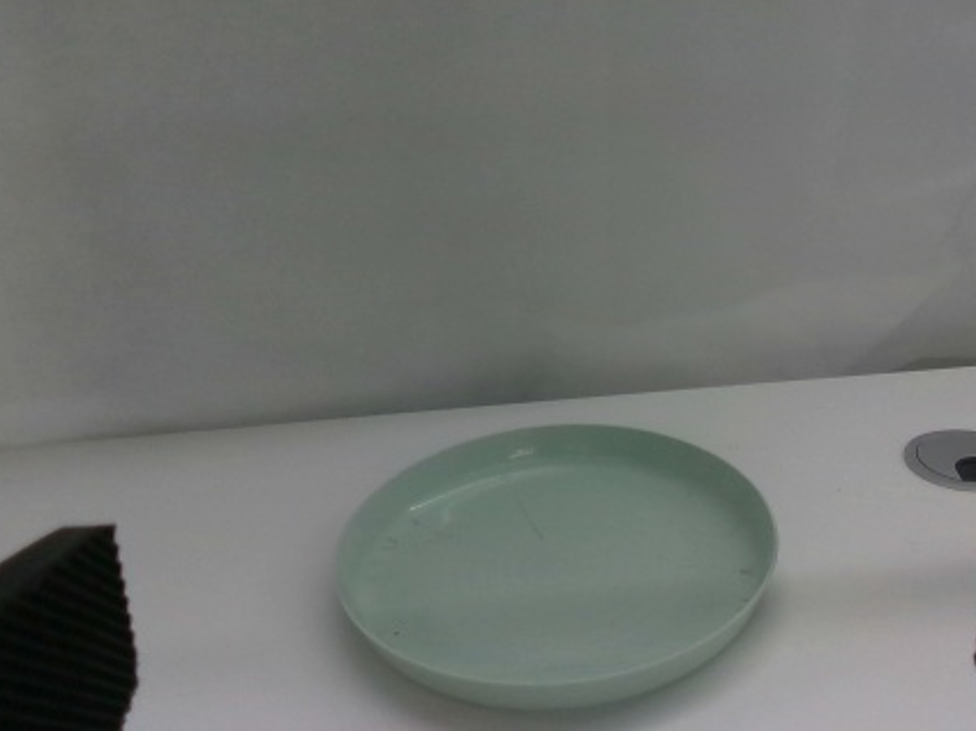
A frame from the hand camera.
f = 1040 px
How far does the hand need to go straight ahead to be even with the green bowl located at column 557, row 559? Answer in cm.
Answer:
about 28.7cm
